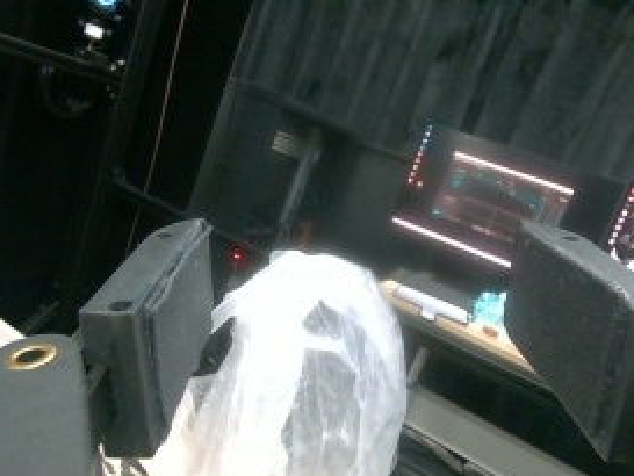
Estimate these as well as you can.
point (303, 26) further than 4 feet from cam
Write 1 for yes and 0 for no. 1
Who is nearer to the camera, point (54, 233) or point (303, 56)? point (54, 233)
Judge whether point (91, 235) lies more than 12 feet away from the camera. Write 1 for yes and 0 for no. 0
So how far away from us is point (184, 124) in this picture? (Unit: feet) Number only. 5.0
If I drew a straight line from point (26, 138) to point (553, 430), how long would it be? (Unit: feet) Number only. 5.8
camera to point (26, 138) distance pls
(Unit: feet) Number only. 4.6
